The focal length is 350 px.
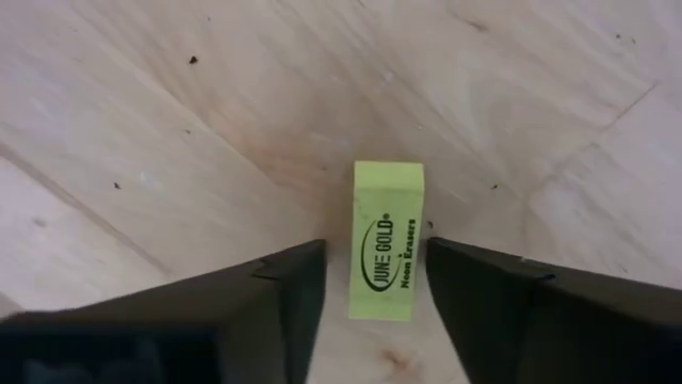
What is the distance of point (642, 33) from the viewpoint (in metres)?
0.07

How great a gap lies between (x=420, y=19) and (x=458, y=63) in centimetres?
1.2

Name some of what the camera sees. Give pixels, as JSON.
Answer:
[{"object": "yellow-green eraser", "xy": [386, 240]}]

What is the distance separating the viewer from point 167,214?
8.4cm

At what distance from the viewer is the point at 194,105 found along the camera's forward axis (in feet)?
0.25

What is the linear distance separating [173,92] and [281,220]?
38 mm

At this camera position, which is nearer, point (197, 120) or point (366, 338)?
point (197, 120)

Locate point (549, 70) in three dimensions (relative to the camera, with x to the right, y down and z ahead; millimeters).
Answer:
(46, -27, 76)

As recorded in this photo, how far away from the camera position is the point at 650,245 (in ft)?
0.30

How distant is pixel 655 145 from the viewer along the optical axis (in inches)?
3.22

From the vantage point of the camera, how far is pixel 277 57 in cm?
7.3

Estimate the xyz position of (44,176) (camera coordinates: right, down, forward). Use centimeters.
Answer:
(-7.0, -0.4, 8.0)

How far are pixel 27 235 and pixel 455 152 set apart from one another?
10.7cm

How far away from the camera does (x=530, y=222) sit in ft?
0.29

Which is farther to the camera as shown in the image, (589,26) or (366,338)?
(366,338)

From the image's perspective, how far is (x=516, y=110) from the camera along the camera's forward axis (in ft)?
0.26

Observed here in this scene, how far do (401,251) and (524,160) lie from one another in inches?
1.45
